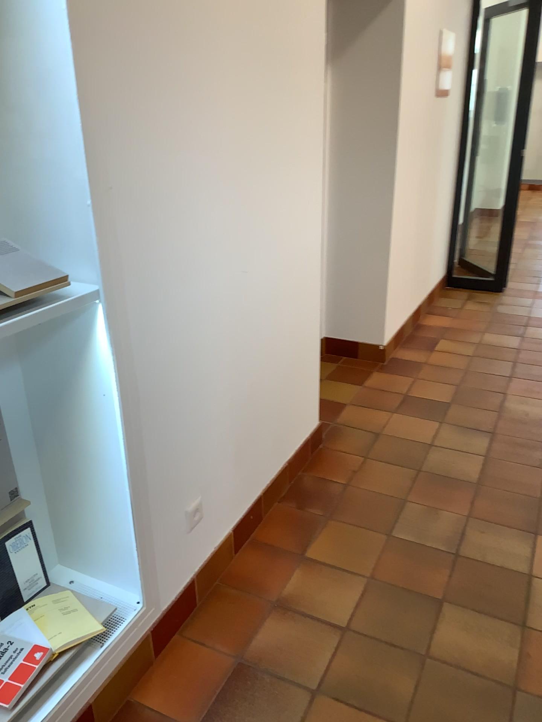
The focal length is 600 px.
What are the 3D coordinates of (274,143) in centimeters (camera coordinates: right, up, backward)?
(1, 72, -207)

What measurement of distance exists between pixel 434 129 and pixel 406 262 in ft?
2.92

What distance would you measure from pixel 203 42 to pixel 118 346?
877 mm

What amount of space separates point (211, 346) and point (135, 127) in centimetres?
70

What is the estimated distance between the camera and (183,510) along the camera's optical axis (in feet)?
6.15

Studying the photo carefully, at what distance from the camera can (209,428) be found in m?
1.95

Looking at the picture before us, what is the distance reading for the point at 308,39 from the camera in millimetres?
2105

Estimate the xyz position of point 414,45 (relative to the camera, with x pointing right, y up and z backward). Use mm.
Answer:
(899, 1910, -3721)

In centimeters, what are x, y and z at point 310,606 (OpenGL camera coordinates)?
(13, -84, -199)

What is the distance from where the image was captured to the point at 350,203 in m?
3.63

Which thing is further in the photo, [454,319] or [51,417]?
[454,319]

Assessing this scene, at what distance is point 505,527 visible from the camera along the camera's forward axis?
235 cm

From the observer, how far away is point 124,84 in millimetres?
1347

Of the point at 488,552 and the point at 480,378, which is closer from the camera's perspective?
the point at 488,552

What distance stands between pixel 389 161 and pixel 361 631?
2533 millimetres

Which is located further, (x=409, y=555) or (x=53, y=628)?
(x=409, y=555)

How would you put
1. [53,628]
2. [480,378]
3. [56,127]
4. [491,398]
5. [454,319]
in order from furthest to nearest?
1. [454,319]
2. [480,378]
3. [491,398]
4. [53,628]
5. [56,127]

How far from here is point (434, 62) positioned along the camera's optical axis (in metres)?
3.82

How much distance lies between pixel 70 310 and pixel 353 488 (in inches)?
63.0

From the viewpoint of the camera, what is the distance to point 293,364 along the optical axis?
8.21 feet

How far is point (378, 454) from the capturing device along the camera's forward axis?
286 cm

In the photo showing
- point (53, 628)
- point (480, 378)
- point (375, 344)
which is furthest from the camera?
point (375, 344)

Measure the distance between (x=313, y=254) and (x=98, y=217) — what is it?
3.86 ft
